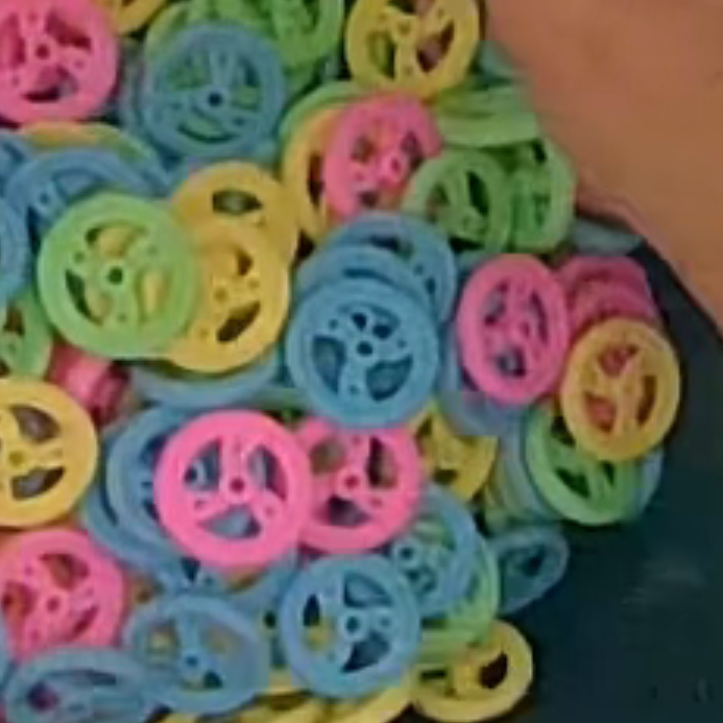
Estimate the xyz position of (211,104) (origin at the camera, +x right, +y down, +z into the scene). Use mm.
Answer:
(-31, -52, 362)

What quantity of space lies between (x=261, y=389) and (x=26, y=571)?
0.057 m

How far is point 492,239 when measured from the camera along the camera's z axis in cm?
37.4

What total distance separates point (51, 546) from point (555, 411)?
4.30 inches

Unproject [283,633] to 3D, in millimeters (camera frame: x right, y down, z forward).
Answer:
(-16, 54, 347)

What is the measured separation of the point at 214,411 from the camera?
331 mm

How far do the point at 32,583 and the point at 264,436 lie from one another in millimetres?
54

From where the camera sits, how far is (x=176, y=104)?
36.1 cm

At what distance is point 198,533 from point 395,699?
6.1 cm

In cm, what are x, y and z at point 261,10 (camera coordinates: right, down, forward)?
(-2.1, -7.2, 36.8)

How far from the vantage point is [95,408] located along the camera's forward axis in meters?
0.334

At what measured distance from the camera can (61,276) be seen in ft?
1.065

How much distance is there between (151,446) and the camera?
1.087 ft

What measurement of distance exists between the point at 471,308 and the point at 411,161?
1.36 inches

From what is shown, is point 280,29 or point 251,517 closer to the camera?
point 251,517

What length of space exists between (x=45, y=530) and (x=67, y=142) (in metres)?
0.076

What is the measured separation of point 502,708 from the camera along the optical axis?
36.8 cm

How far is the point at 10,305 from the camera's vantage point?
33.1 cm

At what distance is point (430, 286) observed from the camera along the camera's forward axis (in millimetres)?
351
